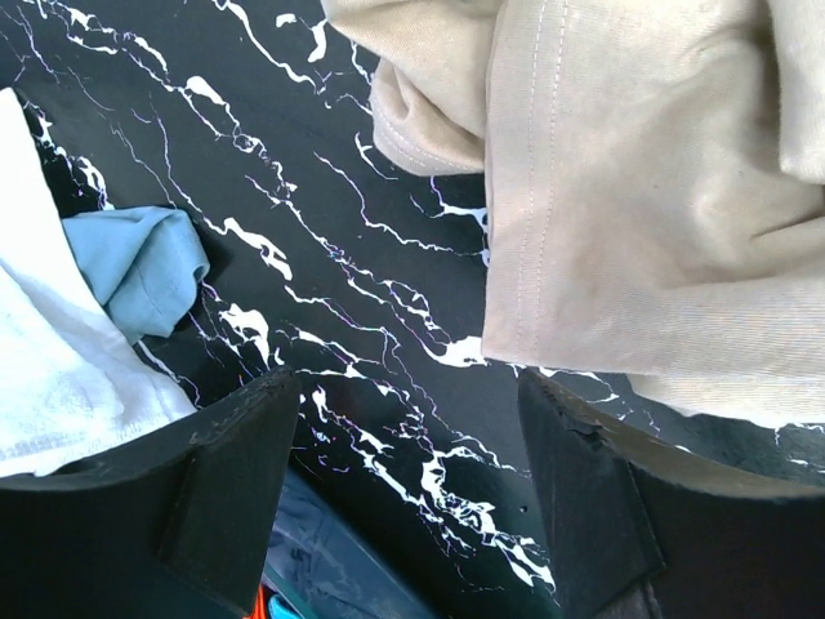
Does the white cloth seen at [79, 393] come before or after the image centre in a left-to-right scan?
before
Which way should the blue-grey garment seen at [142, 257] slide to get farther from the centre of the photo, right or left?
left
